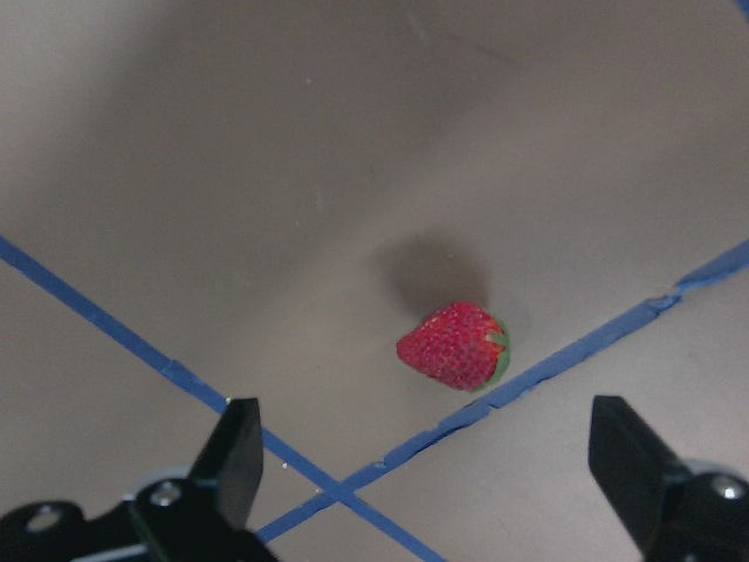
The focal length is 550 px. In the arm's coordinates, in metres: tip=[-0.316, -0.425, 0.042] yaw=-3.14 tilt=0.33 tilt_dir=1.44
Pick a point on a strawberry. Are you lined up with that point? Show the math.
Strawberry: at (459, 348)
Spot straight below the gripper: (422, 353)
Error right in the picture ≈ 0.012 m
Error up in the picture ≈ 0.003 m
Picture right, in the arm's axes = (cos(yaw), sin(yaw)) = (cos(-3.14), sin(-3.14)) = (-1.000, -0.002)
Picture up, in the arm's axes = (-sin(yaw), cos(yaw)) = (0.002, -1.000)
Move = error right × picture right + error up × picture up = 0.012 × (-1.000, -0.002) + 0.003 × (0.002, -1.000) = (-0.012, -0.003) m
Target = tip + move = (-0.316, -0.425) + (-0.012, -0.003) = (-0.328, -0.428) m
Length of the move = √((-0.012)² + (-0.003)²) = 0.012 m
Lined up (within 0.02 m)? 0.012 < 0.02, so yes
